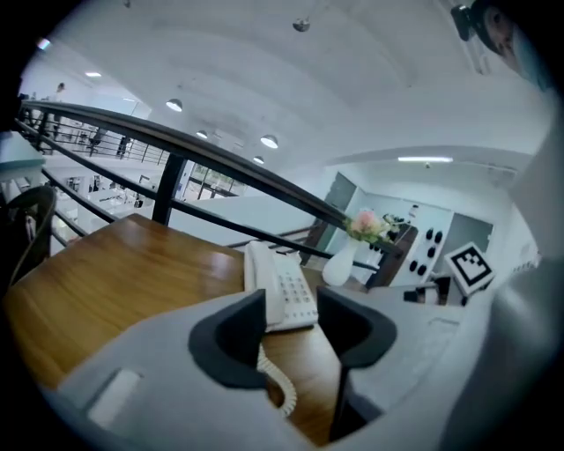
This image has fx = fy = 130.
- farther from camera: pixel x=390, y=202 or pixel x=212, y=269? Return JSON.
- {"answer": "pixel x=390, y=202"}
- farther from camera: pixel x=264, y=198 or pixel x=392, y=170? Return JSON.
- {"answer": "pixel x=392, y=170"}
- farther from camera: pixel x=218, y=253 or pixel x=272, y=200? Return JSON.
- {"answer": "pixel x=272, y=200"}
